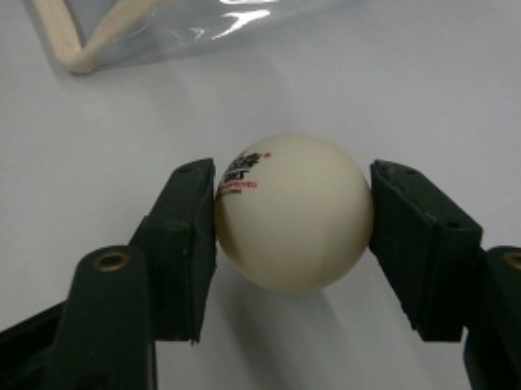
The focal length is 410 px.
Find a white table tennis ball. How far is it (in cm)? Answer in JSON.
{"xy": [295, 205], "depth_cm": 8.1}
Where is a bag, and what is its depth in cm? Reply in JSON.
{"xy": [137, 4], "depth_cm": 13.6}
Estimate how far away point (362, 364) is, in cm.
11.8
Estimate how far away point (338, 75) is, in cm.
16.9
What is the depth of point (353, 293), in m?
0.128
